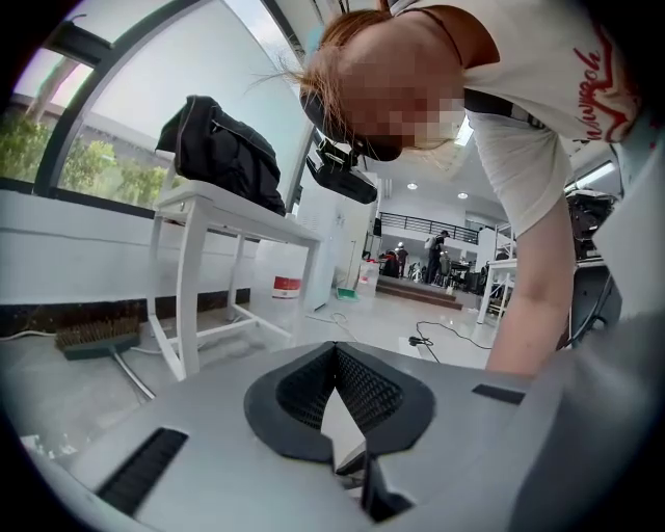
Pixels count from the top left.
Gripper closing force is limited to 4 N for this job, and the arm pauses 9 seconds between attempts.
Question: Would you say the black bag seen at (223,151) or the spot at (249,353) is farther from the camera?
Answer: the spot at (249,353)

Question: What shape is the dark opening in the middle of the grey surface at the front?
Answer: Roughly a pointed oval or teardrop

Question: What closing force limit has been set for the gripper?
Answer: 4 N

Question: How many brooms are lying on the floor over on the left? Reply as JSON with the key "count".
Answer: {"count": 1}

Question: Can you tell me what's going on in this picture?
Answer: A person with a blurred face and a device strapped to their head leans over a grey surface in a bright, white-walled room, with a black bag on a white stool by the windows and other people in the background.

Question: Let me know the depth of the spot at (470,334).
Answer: approximately 1.03 meters

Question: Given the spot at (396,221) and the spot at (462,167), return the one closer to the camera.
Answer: the spot at (462,167)

